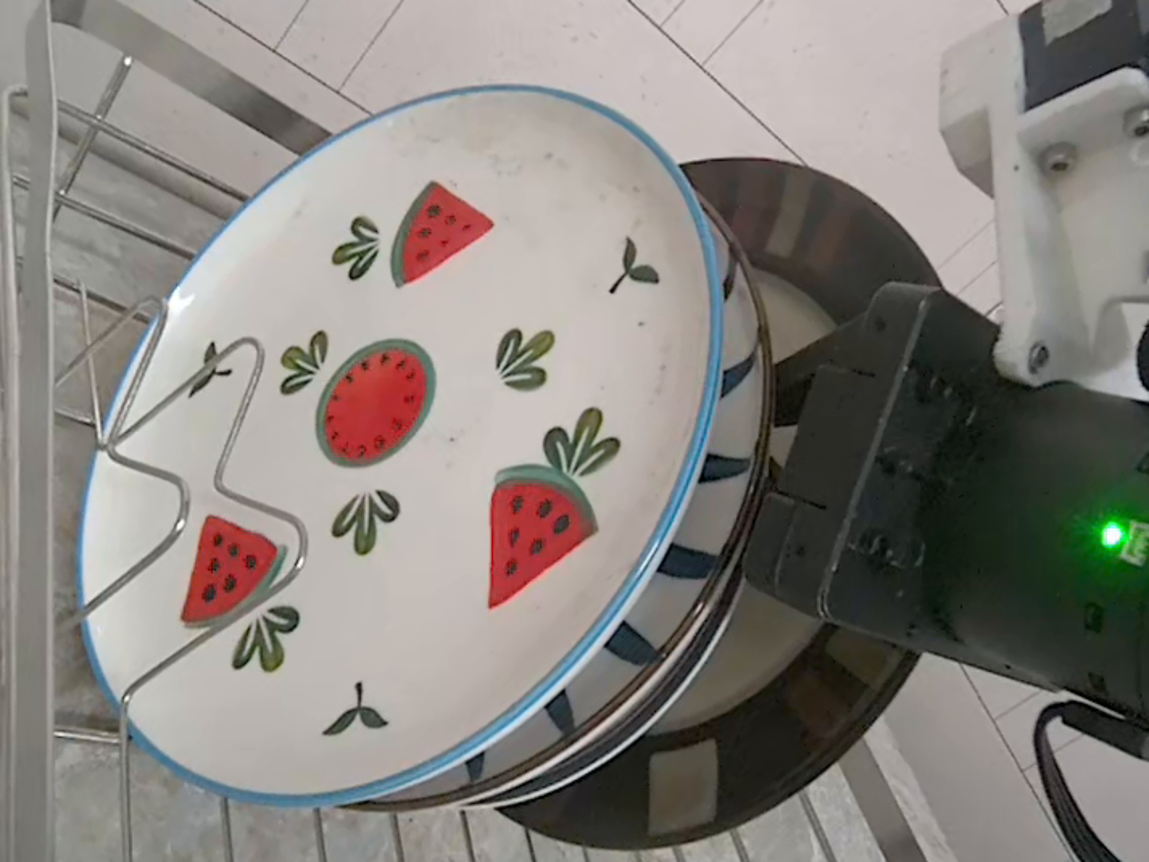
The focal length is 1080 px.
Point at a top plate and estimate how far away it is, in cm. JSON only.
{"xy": [468, 276], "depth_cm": 32.0}
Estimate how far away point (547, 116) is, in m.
0.320
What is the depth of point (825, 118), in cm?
65.3
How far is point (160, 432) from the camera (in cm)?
33.8
